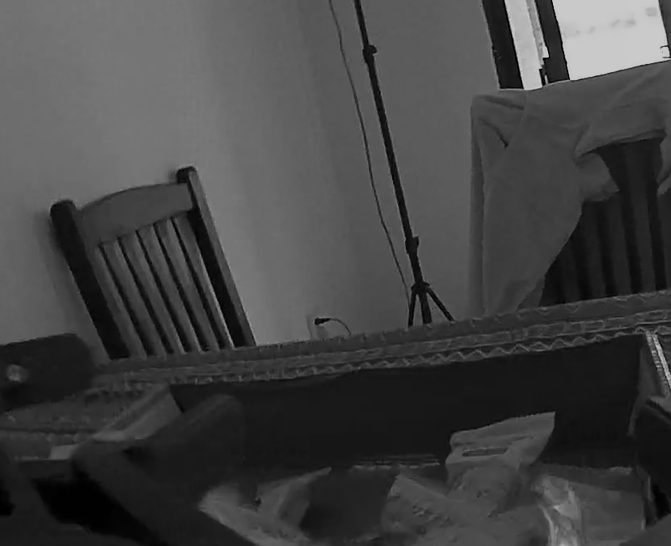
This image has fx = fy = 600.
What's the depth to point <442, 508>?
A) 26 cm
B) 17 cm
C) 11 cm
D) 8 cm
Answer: A)
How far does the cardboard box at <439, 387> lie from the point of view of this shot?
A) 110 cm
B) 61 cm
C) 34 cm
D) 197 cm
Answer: C)
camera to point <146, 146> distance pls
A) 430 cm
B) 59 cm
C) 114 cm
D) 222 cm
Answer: C)
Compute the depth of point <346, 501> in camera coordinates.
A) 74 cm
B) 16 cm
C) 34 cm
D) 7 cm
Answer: C)
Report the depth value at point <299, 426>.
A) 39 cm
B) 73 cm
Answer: A)
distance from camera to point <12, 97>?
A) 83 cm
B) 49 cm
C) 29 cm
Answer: A)
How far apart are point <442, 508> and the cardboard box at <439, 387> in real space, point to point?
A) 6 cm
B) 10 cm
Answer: B)
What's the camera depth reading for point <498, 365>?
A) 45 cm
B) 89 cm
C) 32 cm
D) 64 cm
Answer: C)
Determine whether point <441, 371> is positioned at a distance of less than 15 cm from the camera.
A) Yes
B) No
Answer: B)
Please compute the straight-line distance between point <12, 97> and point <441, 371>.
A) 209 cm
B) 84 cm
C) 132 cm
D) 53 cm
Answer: B)
